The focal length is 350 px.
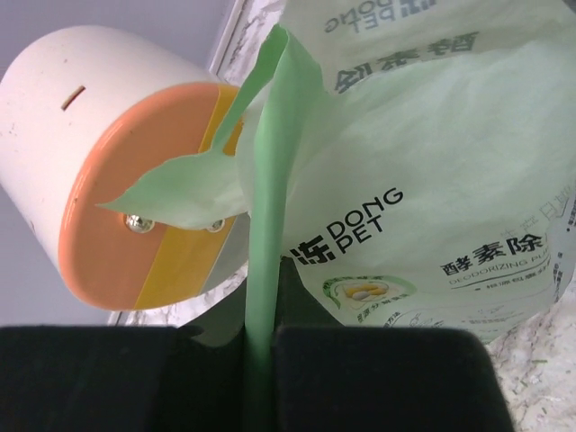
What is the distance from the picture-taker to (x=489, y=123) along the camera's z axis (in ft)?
0.398

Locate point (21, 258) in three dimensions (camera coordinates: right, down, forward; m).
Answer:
(-0.359, 0.050, 0.464)

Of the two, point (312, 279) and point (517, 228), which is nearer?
point (517, 228)

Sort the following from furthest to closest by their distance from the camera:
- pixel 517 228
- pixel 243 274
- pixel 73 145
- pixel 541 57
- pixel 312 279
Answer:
pixel 243 274
pixel 73 145
pixel 312 279
pixel 517 228
pixel 541 57

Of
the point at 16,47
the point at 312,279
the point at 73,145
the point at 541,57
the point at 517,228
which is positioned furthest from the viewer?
the point at 16,47

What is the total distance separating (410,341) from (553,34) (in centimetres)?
13.6

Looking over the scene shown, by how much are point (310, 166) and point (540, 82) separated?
80 millimetres

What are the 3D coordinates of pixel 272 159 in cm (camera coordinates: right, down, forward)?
(-0.5, -1.5, 8.7)

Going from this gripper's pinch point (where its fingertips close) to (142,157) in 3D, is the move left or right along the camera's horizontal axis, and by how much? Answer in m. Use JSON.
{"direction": "left", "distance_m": 0.097}

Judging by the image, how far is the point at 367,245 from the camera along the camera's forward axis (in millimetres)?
143

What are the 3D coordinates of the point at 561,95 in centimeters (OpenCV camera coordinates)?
(8.8, -4.1, 11.4)

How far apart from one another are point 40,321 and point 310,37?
60.5 cm

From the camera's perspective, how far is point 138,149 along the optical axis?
24.0cm

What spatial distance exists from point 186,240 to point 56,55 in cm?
18.5

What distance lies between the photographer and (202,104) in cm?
25.9

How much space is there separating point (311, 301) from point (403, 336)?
6.3 centimetres

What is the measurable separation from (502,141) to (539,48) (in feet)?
0.100

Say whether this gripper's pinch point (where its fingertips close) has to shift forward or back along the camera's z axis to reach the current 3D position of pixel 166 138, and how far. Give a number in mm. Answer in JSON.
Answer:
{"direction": "forward", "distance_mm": 103}

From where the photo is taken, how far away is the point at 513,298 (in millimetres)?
168

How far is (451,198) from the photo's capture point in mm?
131

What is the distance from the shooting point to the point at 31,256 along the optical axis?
472 mm

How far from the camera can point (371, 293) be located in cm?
16.9

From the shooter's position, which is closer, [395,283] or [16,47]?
[395,283]

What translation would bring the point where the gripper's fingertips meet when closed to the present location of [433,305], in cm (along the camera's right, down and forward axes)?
(7.8, 2.4, 2.6)

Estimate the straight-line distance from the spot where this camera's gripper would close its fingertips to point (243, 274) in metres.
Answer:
0.344

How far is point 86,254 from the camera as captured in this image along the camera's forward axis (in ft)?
0.838

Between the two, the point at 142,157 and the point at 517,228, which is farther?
the point at 142,157
